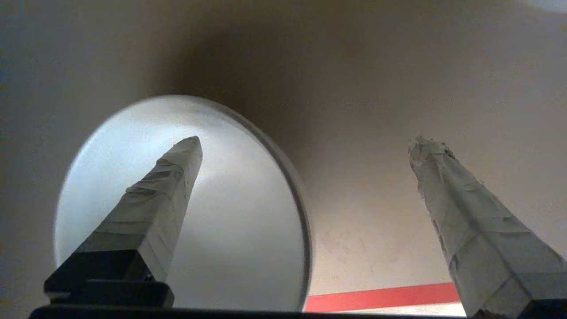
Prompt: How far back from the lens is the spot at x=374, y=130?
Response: 14.6cm.

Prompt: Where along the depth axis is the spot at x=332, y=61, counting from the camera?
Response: 15.5cm.

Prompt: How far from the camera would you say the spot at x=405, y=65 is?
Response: 14.3cm.

